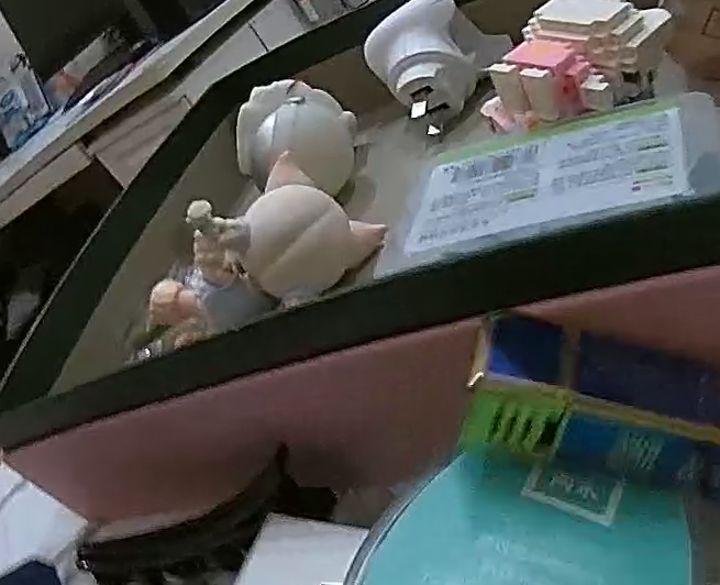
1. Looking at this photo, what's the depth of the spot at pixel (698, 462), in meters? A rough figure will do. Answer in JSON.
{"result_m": 0.10}
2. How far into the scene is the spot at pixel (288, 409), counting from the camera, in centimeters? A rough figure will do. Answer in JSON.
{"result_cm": 15}
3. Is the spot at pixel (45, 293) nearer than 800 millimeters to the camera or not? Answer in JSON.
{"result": false}
